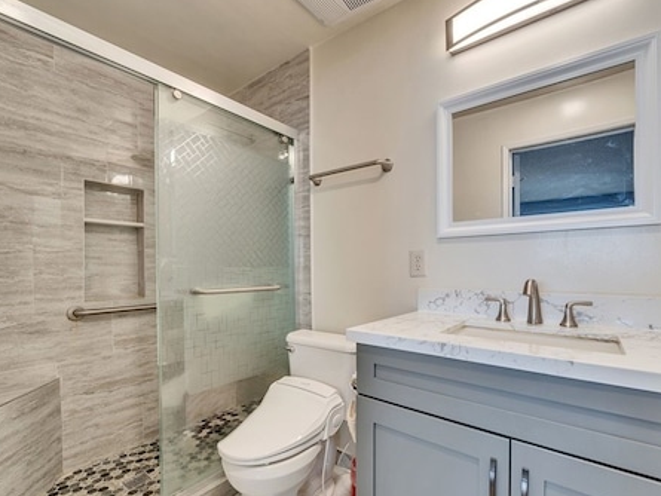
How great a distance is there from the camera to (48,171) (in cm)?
172

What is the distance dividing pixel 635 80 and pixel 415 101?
76 centimetres

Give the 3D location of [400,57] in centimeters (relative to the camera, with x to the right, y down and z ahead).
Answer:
(33, -86, 157)

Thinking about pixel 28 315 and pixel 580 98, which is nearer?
pixel 580 98

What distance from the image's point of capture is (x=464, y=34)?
1.33 metres

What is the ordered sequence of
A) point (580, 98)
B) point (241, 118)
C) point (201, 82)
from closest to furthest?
point (580, 98)
point (241, 118)
point (201, 82)

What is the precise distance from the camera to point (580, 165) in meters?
1.09

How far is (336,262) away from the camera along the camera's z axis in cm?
176

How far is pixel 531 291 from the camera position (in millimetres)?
1087

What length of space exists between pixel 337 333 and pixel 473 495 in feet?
3.40

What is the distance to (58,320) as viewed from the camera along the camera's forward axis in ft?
5.57

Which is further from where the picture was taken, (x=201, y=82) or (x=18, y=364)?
(x=201, y=82)

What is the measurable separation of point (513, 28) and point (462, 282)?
95cm

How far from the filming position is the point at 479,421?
0.75 metres

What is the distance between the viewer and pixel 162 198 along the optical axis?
1.45m

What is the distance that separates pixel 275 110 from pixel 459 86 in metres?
1.15

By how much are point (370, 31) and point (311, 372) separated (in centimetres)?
168

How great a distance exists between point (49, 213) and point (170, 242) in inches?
29.2

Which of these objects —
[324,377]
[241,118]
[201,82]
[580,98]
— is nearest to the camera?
[580,98]

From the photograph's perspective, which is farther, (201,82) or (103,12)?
(201,82)

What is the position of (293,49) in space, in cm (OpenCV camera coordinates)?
(-20, -110, 197)

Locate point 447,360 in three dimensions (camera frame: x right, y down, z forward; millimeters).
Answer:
(306, 293, 807)

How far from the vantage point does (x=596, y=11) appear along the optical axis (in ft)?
3.58
